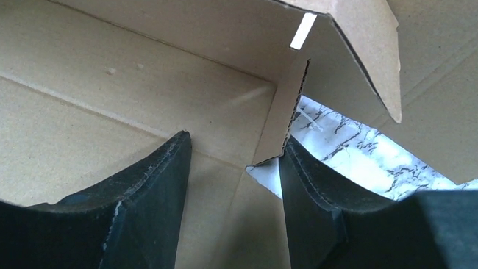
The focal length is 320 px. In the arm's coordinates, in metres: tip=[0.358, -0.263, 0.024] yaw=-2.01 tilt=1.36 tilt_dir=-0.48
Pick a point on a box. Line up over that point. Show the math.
Box: at (118, 23)
Where the gripper would land: (233, 138)
Offset right in the picture ≈ -0.063 m
Offset up in the picture ≈ 0.060 m
Picture right, in the arm's axes = (cos(yaw), sin(yaw)) = (cos(-2.01), sin(-2.01)) = (-0.425, -0.905)
Picture up, in the arm's axes = (-sin(yaw), cos(yaw)) = (0.905, -0.425)
Move = offset right × picture right + offset up × picture up = -0.063 × (-0.425, -0.905) + 0.060 × (0.905, -0.425) = (0.081, 0.032) m
New position = tip + move = (0.358, -0.263) + (0.081, 0.032) = (0.439, -0.231) m
Distance to move = √(0.081² + 0.032²) = 0.087 m
Lined up already (within 0.02 m)? 0.087 ≥ 0.02, so no
